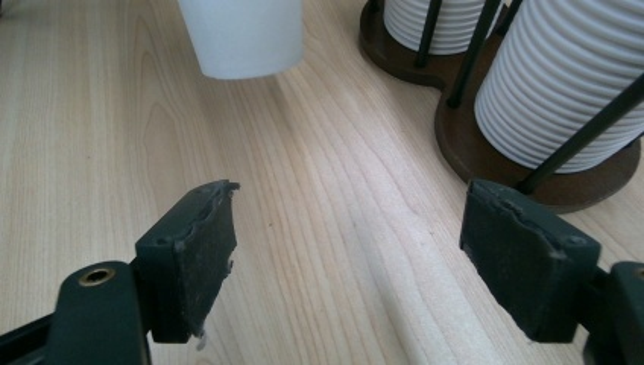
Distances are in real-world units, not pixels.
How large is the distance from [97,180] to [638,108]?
28.1cm

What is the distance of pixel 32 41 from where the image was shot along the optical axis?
28.2 centimetres

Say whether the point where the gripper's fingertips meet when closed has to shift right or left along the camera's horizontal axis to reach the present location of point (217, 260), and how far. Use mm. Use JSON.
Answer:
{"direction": "left", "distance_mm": 36}

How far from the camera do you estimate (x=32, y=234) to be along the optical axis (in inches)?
7.71

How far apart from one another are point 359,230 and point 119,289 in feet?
0.435

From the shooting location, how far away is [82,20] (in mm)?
290

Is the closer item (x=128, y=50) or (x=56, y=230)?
(x=56, y=230)

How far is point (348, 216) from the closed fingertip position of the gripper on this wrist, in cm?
7.2

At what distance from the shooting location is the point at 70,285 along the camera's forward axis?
6.1cm

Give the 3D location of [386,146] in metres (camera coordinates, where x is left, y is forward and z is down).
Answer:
(-0.041, 0.202, -0.022)

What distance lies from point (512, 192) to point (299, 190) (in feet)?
0.405

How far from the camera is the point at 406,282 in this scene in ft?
0.541

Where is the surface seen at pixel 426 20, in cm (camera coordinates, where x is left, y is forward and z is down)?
(-6.0, 18.7, -9.3)

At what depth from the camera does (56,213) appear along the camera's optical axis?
0.201 metres

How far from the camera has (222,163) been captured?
20.7 centimetres

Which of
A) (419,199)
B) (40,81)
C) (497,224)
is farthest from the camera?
(40,81)

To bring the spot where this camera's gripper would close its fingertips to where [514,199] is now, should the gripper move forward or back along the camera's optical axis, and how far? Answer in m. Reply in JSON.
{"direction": "back", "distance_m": 0.030}

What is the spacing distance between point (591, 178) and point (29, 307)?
304 millimetres

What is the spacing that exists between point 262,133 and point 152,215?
83 millimetres

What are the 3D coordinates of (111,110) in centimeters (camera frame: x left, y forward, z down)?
(15.1, 23.7, -5.3)

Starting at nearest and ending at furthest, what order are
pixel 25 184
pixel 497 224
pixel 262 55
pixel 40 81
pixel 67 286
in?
1. pixel 67 286
2. pixel 497 224
3. pixel 262 55
4. pixel 25 184
5. pixel 40 81

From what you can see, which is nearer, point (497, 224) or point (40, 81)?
point (497, 224)

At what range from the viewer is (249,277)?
0.567 ft

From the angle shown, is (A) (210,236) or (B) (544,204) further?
(B) (544,204)

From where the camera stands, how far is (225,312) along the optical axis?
0.544 feet

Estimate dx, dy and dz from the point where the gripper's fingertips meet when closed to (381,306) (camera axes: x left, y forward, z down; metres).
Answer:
(-0.021, 0.048, 0.052)

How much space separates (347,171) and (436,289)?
0.081 meters
